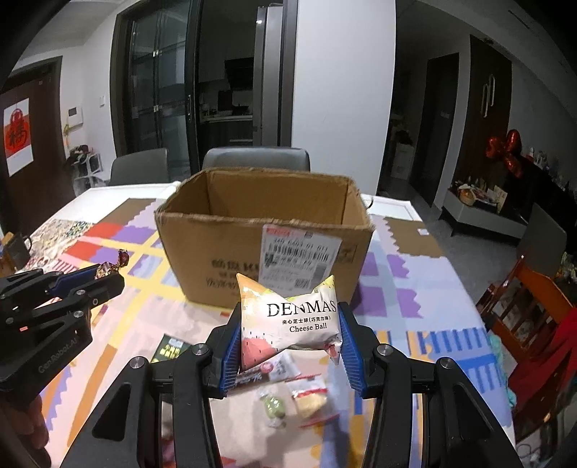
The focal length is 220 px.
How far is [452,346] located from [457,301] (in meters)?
0.10

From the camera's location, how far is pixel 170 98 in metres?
1.24

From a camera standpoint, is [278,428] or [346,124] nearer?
[278,428]

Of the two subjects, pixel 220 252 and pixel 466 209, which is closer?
pixel 220 252

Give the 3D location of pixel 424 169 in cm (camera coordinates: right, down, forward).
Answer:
(190.9, -113.7, 264.8)

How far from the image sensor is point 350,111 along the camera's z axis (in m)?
1.12

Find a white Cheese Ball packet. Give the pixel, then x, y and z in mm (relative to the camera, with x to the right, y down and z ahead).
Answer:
[290, 320], at (-1, 31, 92)

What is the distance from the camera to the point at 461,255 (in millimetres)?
1648

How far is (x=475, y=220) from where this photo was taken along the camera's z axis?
1.71 metres

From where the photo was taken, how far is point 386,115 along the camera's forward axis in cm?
109.7

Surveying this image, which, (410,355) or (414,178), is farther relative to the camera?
(414,178)

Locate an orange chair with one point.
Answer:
(530, 309)

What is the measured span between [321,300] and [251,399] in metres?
0.18

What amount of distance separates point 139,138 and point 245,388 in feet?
6.90

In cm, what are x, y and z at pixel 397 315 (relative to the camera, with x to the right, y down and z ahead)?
(15.8, 10.1, 29.8)

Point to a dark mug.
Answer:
(18, 248)

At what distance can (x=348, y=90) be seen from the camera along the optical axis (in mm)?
1043

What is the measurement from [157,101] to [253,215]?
1725 mm

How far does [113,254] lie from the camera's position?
37.7 cm

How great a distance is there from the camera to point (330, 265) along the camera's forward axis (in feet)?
0.74
